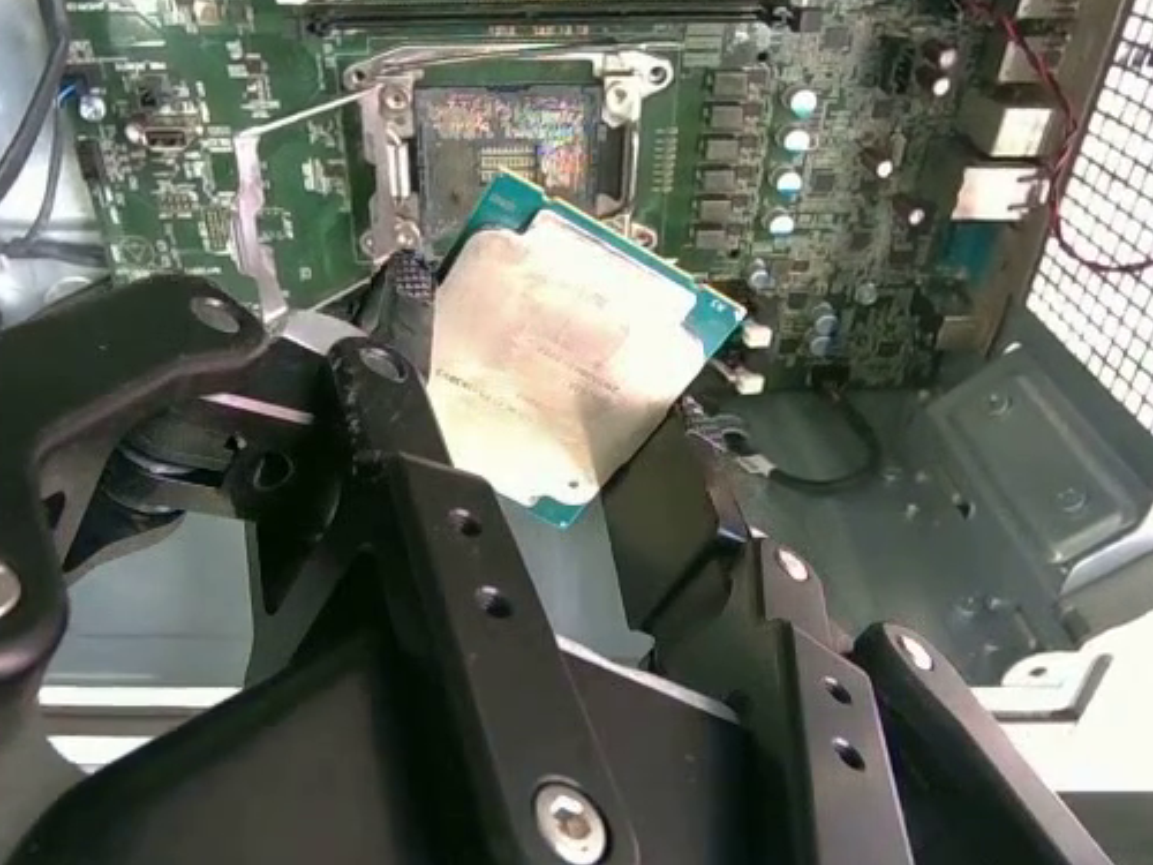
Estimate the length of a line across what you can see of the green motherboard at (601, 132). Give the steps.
Actual size ≈ 28.9 cm
Endpoints: (79, 132), (1008, 132)
Size in pixels = 1008 - 79 = 929 px
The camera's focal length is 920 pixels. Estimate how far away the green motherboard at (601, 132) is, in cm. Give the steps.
Depth = focal length · actual size / size in pixels = 920 · 28.9 / 929 = 28.6 cm
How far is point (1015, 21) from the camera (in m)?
0.260
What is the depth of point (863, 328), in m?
0.335
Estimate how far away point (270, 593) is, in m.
0.106
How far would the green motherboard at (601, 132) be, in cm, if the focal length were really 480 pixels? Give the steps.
Depth = focal length · actual size / size in pixels = 480 · 28.9 / 929 = 14.9 cm
